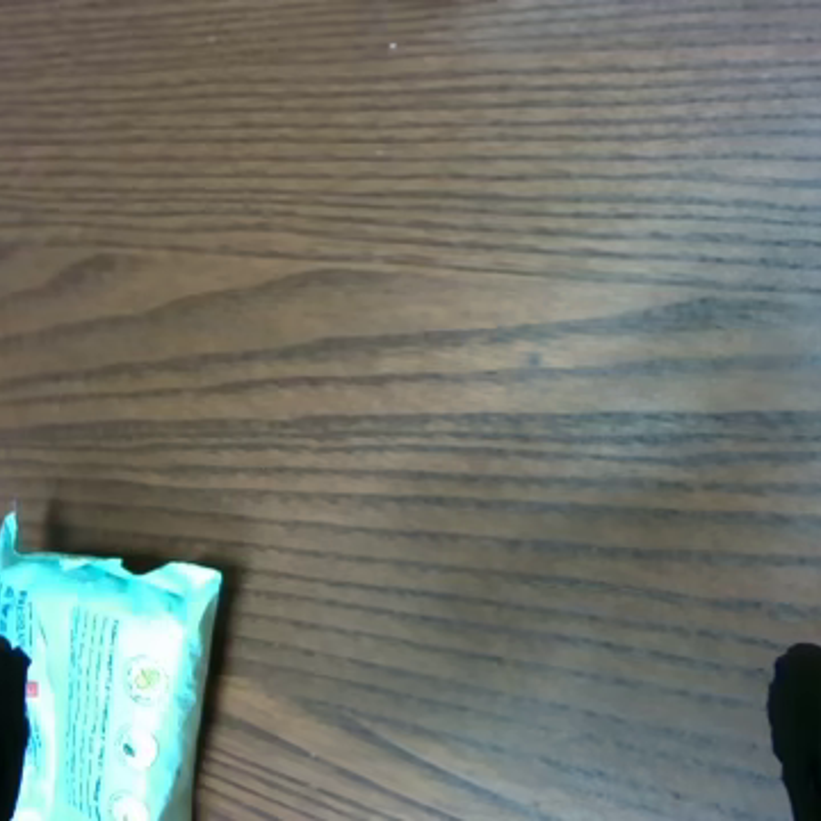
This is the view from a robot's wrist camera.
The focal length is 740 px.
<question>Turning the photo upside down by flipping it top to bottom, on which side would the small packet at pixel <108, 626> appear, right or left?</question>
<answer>left</answer>
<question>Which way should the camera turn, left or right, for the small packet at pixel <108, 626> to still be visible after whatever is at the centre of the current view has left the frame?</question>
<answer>left</answer>
